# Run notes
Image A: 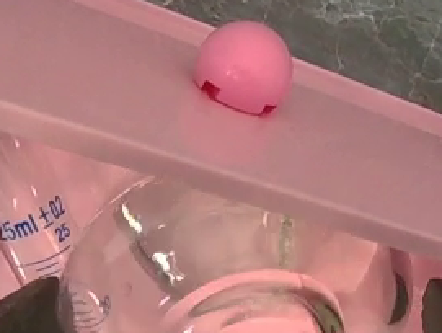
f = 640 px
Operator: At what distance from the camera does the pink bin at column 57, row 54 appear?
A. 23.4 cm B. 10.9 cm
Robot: B
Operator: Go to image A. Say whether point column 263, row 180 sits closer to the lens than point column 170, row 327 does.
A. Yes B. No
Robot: A
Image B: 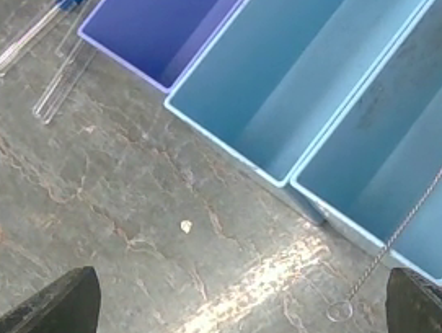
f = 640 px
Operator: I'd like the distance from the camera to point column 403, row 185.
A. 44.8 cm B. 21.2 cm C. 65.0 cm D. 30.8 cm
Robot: D
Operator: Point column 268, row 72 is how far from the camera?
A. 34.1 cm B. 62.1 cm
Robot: A
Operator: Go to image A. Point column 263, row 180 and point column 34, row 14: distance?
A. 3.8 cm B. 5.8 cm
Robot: B
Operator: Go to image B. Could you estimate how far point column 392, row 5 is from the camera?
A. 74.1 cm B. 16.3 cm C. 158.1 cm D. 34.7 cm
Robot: D
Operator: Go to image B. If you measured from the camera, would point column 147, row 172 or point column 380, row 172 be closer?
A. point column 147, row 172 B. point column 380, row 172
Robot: B
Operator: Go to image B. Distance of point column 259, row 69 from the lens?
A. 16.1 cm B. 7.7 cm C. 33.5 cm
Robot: C
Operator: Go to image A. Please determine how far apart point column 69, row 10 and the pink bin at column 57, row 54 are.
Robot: 3.1 cm
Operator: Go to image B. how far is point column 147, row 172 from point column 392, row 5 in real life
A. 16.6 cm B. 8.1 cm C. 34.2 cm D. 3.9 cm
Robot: A
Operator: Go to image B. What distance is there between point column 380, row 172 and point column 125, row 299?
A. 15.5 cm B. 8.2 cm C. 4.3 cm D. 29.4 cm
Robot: A
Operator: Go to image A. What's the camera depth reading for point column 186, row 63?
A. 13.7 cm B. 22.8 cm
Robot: A
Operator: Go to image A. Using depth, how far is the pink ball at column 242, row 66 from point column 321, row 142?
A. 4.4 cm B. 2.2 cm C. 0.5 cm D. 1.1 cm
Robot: B
